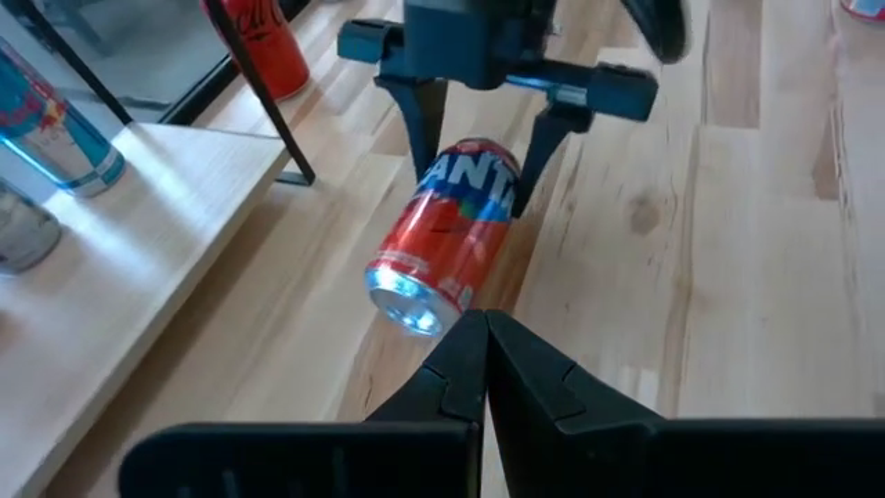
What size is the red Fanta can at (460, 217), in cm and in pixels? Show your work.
True size ≈ 12.7 cm
Opposite edges: (396, 322), (503, 149)
Size in the image = √((503 - 396)² + (322 - 149)²) = 203 px
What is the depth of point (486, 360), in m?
0.08
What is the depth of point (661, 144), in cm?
34.0
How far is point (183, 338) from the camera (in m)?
0.32
